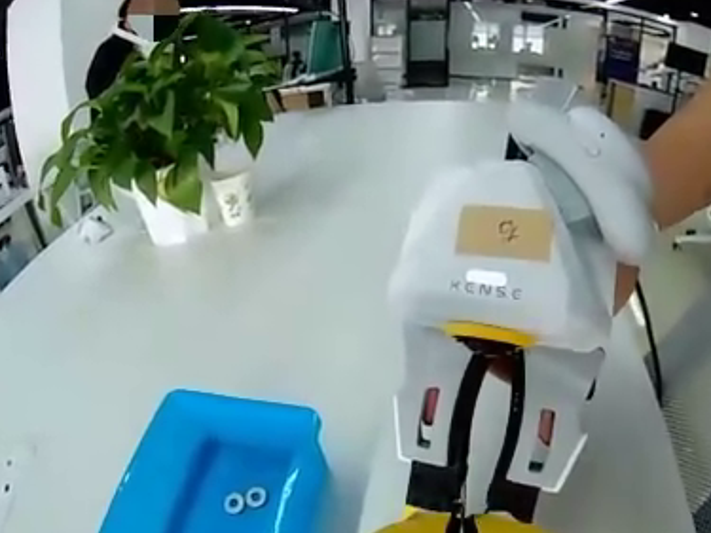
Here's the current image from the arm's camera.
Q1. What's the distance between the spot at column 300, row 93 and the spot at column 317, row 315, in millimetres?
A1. approximately 2927 mm

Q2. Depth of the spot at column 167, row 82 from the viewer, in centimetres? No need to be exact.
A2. approximately 43 cm

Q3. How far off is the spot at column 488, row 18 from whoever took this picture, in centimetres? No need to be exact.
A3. approximately 491 cm

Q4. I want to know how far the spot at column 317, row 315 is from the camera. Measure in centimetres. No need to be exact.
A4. approximately 39 cm

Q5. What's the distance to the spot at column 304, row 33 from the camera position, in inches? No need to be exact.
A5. approximately 210 in

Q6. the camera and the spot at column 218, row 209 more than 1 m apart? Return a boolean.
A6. false

